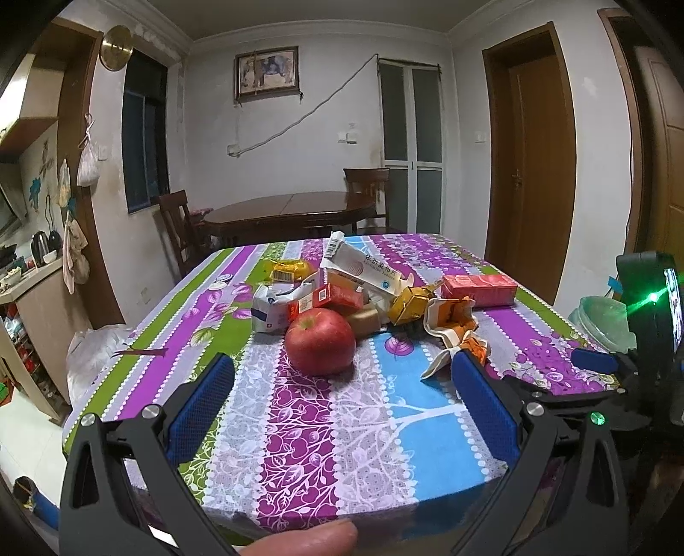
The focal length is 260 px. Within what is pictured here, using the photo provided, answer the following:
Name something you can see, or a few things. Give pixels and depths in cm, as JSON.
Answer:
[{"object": "floral tablecloth", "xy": [342, 449], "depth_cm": 19.5}]

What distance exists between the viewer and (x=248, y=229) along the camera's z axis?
1.248 m

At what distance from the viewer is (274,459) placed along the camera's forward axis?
185mm

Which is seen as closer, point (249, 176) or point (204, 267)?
point (204, 267)

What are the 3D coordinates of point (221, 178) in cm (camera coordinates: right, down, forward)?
(-112.9, -97.2, 212.5)

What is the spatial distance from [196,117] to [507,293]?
2.702m

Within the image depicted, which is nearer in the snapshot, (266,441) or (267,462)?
(267,462)

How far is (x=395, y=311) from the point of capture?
1.122ft

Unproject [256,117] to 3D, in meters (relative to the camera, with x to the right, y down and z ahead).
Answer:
(-0.780, -1.504, 1.942)

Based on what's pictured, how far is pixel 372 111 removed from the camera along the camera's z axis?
81.78 inches

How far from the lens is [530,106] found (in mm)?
1298

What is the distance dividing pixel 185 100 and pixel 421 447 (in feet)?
9.506

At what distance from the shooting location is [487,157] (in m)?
1.879

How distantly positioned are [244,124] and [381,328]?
7.818 feet

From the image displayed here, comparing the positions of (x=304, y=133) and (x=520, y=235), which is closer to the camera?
(x=520, y=235)

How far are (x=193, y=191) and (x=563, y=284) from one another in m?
3.146

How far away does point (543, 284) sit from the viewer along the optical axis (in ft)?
5.140

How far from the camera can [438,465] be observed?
0.169 m
